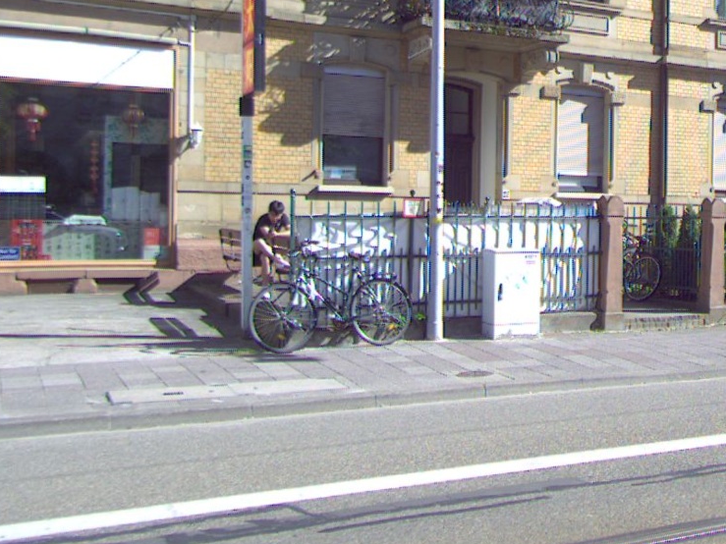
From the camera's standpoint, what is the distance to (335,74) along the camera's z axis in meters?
17.1

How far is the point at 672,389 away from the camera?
7.94 metres

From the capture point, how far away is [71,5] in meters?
15.4

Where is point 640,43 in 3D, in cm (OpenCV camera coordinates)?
(556, -444, 1880)

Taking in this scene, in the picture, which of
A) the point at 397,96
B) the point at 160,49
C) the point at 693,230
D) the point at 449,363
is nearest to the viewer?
the point at 449,363

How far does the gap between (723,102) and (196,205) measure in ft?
36.4

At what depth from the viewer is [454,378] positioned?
8.55 metres

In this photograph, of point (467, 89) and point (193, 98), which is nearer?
point (193, 98)

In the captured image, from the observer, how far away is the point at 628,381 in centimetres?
847

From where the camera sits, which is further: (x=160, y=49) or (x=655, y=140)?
(x=655, y=140)

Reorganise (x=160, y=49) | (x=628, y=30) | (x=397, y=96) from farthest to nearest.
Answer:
(x=628, y=30), (x=397, y=96), (x=160, y=49)

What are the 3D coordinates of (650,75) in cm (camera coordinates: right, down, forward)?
(583, -386, 1898)

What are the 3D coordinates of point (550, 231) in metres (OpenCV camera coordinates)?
(2.28, -0.46, 11.65)

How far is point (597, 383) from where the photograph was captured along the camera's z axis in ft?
27.8

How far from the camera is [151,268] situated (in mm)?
15881

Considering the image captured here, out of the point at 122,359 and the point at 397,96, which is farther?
the point at 397,96

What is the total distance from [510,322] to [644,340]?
158cm

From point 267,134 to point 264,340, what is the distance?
6841mm

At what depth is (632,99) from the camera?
18880 millimetres

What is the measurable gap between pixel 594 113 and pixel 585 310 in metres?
8.07

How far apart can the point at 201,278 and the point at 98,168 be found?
2460 mm

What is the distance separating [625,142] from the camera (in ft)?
61.9

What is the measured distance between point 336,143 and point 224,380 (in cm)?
1243
